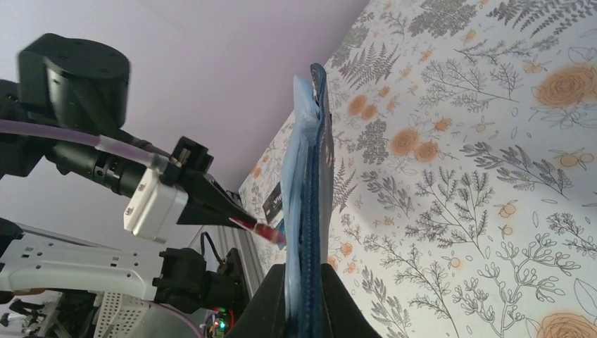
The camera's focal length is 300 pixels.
Question: At what distance from the camera does the surface at (x=410, y=178) appear? A rough figure will do.
Answer: approximately 15 inches

Question: Not the pixel distance, the real one: how far is the surface at (x=477, y=96) from the surface at (x=121, y=41)? A rough figure will do.
Answer: approximately 24 inches

Question: in the picture how much farther away the surface at (x=215, y=251) is than the surface at (x=477, y=96)
A rough figure will do.
Answer: approximately 12 inches

